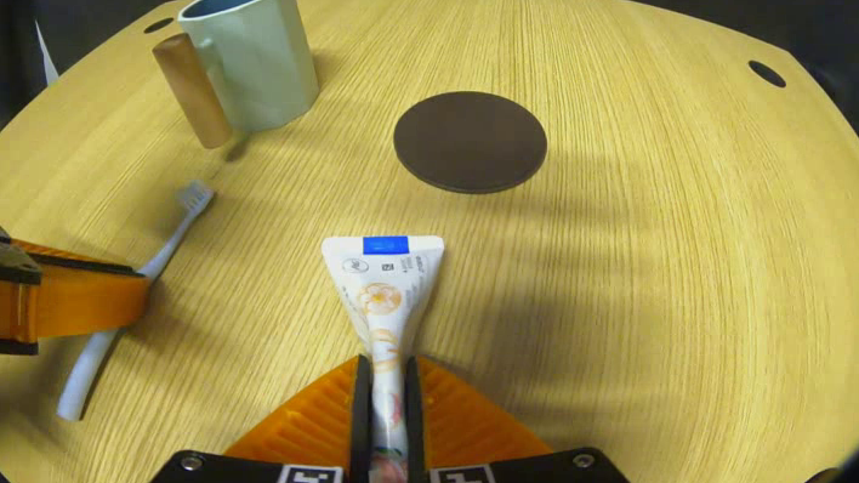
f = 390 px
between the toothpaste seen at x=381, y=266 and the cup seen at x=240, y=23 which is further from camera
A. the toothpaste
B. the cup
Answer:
B
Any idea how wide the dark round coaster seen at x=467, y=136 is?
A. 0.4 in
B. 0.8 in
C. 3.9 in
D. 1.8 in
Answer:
C
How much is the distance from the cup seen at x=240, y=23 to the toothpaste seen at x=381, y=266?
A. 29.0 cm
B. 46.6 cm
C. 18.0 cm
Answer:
C
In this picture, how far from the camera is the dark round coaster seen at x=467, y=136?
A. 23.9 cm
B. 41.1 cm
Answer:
A
